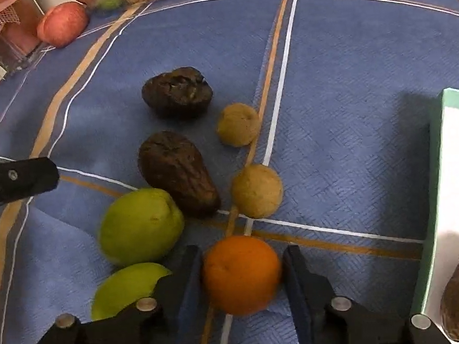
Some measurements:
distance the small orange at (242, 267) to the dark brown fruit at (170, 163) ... 2.6 inches
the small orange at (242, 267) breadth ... 1.3 inches
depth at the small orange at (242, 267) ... 4.0 inches
